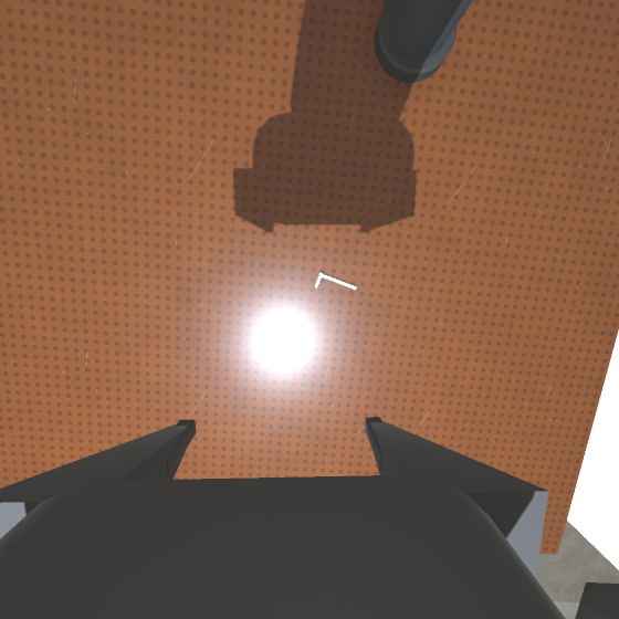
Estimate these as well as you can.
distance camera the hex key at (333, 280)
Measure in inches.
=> Around 14.7 inches.
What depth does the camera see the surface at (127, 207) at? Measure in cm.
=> Around 35.4 centimetres.
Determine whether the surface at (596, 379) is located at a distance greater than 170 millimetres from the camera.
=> Yes.
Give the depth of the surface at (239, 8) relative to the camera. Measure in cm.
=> Around 32.2 centimetres.
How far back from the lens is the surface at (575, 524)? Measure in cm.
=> Around 53.1 centimetres.
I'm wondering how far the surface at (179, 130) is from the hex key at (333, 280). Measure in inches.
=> Around 10.3 inches.
